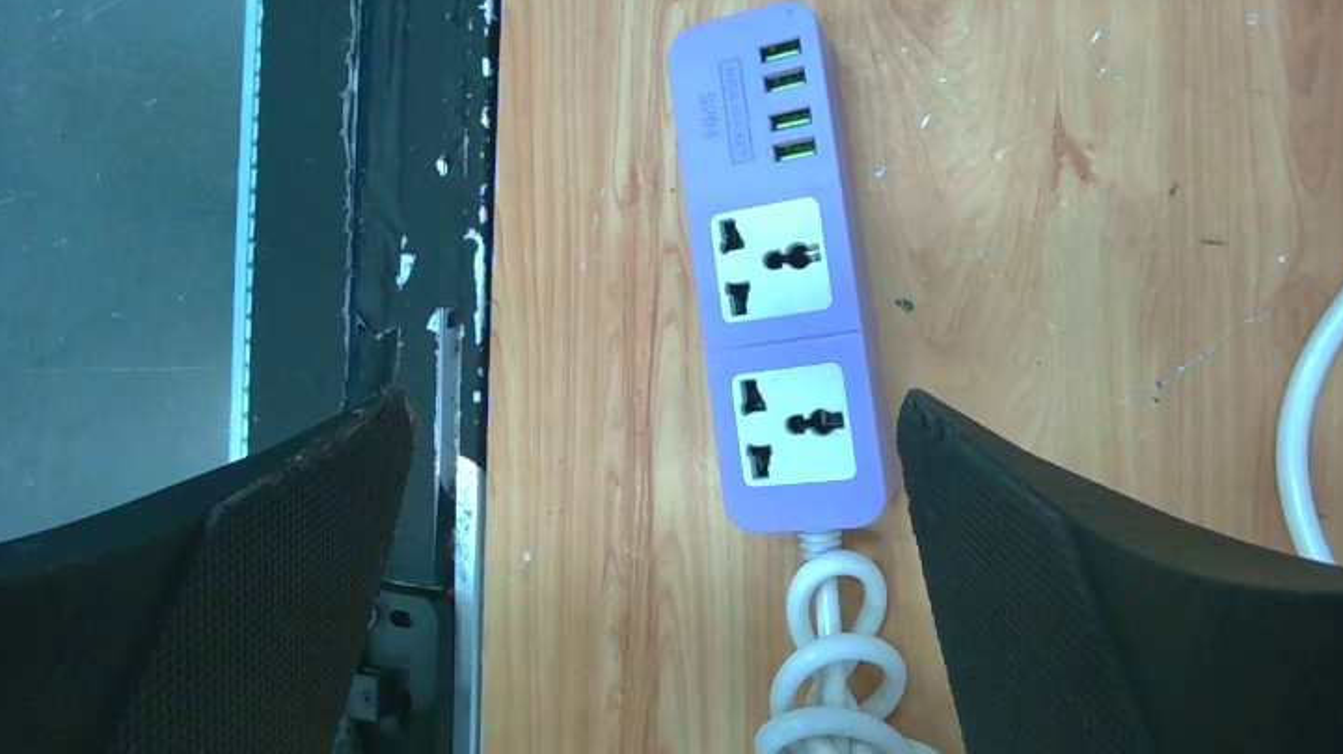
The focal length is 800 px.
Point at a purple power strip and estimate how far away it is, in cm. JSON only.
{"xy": [779, 280], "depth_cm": 24.0}
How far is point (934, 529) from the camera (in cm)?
12.6
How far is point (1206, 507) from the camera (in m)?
0.226
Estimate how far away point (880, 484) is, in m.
0.228
